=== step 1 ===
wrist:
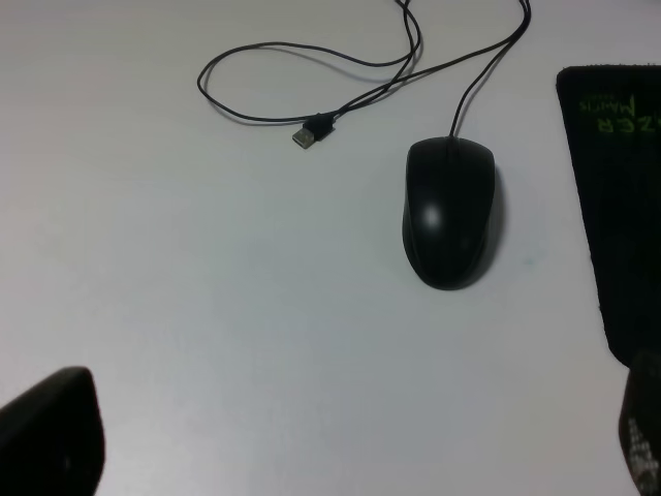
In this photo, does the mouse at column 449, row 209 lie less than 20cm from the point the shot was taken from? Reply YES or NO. NO
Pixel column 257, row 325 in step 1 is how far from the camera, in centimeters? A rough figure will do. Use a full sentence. The camera sees pixel column 257, row 325 in step 1 at a depth of 38cm.
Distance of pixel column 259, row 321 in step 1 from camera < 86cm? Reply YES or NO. YES
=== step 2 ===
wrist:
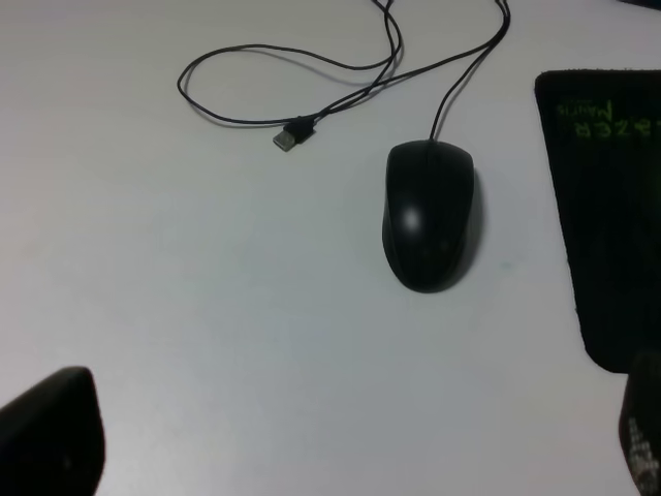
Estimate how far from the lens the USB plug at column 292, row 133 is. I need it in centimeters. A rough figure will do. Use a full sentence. The camera sees the USB plug at column 292, row 133 at a depth of 46cm.
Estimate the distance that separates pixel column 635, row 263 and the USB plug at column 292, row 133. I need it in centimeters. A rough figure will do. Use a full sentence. Taking depth into account, pixel column 635, row 263 and the USB plug at column 292, row 133 are 25cm apart.
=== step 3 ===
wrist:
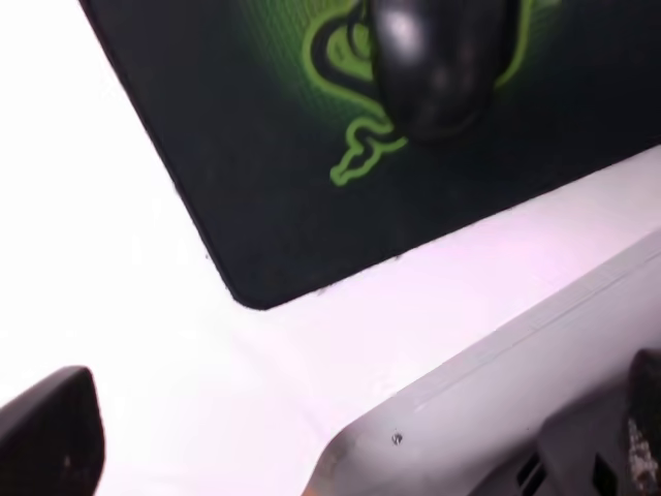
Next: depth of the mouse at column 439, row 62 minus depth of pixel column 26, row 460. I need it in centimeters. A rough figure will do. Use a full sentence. Relative to pixel column 26, row 460, the mouse at column 439, row 62 is further back by 18cm.
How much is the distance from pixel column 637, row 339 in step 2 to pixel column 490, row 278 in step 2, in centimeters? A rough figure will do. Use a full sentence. As the crow flies, pixel column 637, row 339 in step 2 to pixel column 490, row 278 in step 2 is 9cm.
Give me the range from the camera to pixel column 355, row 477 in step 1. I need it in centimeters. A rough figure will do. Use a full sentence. By my estimate, pixel column 355, row 477 in step 1 is 34cm from the camera.
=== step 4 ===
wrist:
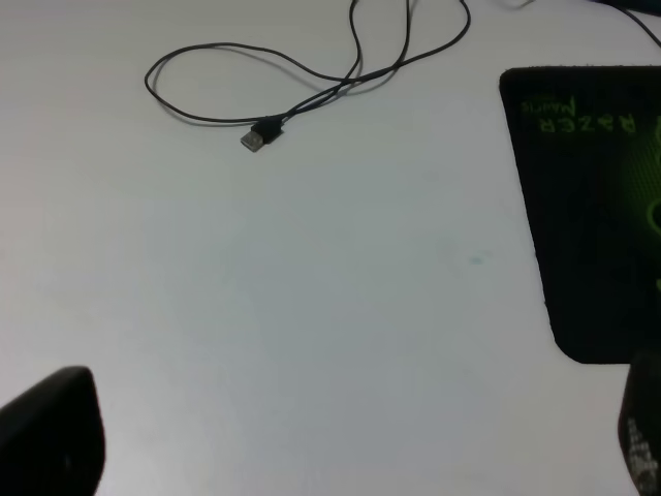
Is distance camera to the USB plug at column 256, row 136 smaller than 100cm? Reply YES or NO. YES
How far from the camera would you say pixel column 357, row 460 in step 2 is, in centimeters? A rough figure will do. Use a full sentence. Measured from the camera, pixel column 357, row 460 in step 2 is 34cm away.
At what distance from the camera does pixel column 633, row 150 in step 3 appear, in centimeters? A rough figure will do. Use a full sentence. The distance between the lens and pixel column 633, row 150 in step 3 is 31cm.
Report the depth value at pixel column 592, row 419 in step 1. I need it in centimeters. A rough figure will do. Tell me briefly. Pixel column 592, row 419 in step 1 sits 11cm from the camera.
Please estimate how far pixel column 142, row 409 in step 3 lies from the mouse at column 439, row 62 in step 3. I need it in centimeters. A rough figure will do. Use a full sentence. In the real scene, pixel column 142, row 409 in step 3 and the mouse at column 439, row 62 in step 3 are separated by 20cm, point to point.
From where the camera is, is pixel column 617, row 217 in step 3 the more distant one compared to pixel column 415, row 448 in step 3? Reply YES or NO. NO
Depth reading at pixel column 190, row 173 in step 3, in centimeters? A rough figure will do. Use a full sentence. The estimated depth of pixel column 190, row 173 in step 3 from the camera is 30cm.
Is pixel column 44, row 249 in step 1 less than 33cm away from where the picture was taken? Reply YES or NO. NO
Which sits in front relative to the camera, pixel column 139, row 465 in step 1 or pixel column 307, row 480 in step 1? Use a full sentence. For pixel column 139, row 465 in step 1 versus pixel column 307, row 480 in step 1, closer to the camera is pixel column 139, row 465 in step 1.
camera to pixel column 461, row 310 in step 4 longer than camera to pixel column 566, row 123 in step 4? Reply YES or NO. NO
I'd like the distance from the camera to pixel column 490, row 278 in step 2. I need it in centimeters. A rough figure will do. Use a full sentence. Pixel column 490, row 278 in step 2 has a depth from the camera of 40cm.
